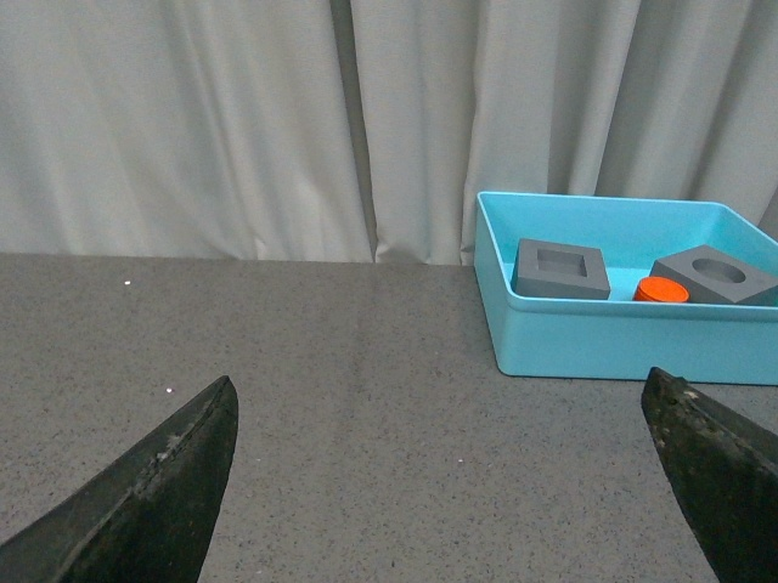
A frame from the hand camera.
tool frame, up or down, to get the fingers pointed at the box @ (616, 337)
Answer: To aim directly at the box @ (616, 337), the end effector must shift, in its own frame, down.
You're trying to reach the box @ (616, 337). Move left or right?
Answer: To reach the box @ (616, 337), the hand has to go right.
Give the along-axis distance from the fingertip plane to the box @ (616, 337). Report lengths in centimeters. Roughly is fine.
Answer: Along the tool axis, the box @ (616, 337) sits beyond the tool tip by 29 centimeters.
